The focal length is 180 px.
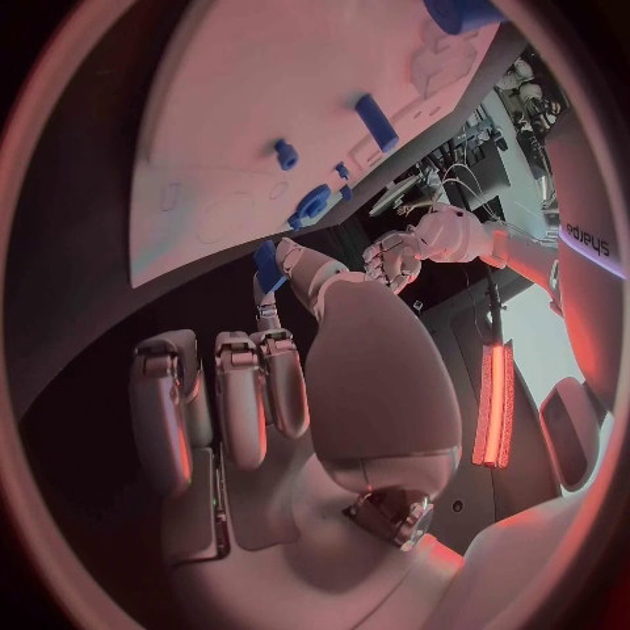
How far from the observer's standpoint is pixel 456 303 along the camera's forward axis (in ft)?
8.771

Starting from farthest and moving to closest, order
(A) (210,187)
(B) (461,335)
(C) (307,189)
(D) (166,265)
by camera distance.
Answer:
(B) (461,335)
(C) (307,189)
(D) (166,265)
(A) (210,187)

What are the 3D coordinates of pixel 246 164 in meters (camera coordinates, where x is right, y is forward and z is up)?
(-0.045, 0.105, 0.086)

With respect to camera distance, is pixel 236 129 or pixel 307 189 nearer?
pixel 236 129

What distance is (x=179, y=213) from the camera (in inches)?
3.85

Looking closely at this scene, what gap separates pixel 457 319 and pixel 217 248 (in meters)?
3.430

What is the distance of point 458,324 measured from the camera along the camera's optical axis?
230.8 centimetres

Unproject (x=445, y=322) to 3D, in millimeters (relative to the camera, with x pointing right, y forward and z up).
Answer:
(2411, 2610, -107)

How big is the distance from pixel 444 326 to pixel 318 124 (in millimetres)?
3417

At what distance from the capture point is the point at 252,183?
0.134 metres

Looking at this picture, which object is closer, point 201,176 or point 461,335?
point 201,176

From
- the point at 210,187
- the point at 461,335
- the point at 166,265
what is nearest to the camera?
the point at 210,187

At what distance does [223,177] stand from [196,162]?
31 mm

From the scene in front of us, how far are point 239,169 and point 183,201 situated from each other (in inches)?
1.71

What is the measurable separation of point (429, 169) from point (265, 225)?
5.084ft

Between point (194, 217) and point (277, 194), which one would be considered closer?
point (194, 217)

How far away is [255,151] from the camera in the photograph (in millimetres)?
98

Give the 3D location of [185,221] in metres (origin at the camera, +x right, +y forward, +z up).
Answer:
(-0.096, 0.111, 0.058)

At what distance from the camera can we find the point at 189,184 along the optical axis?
0.083 metres

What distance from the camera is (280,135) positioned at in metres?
0.097

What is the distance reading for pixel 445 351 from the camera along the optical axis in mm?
2193

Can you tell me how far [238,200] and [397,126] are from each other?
0.702ft

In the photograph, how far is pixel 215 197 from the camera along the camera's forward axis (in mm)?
115
